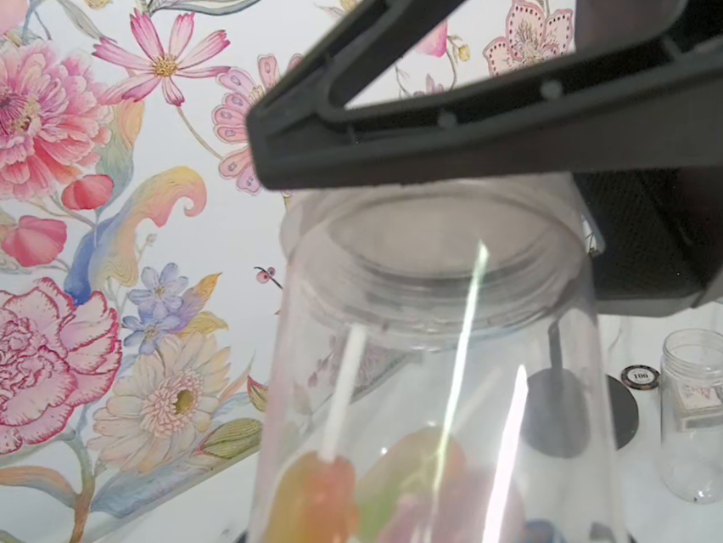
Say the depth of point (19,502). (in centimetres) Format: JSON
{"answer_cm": 54.8}
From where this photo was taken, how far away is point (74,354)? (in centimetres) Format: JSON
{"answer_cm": 53.8}
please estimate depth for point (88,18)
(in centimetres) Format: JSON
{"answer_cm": 49.0}
